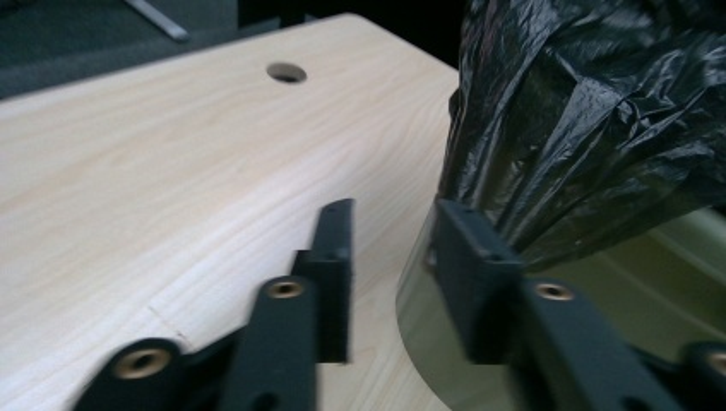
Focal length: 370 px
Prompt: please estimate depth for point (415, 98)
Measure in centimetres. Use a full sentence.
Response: Looking through the camera, point (415, 98) is about 49.7 centimetres away.

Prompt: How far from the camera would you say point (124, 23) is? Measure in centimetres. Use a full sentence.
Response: The camera is separated from point (124, 23) by 164.3 centimetres.

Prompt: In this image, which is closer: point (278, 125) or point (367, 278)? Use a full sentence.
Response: Between point (278, 125) and point (367, 278), the one that comes first in depth is point (367, 278).

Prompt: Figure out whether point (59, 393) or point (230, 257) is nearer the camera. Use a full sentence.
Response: In this photo, of point (230, 257) and point (59, 393), the one closer to the camera is point (59, 393).

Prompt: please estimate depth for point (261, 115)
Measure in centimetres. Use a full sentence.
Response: The distance from the camera to point (261, 115) comes out to 39.2 centimetres.

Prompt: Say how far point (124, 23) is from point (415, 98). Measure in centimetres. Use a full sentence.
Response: The vector from point (124, 23) to point (415, 98) has a length of 174.8 centimetres.

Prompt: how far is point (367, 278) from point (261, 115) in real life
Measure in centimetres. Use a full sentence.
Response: Taking depth into account, point (261, 115) and point (367, 278) are 21.3 centimetres apart.

